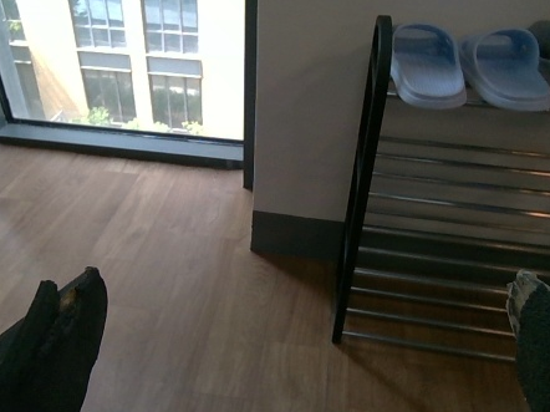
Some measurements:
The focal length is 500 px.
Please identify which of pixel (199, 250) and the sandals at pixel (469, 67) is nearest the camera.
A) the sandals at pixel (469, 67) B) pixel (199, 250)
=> A)
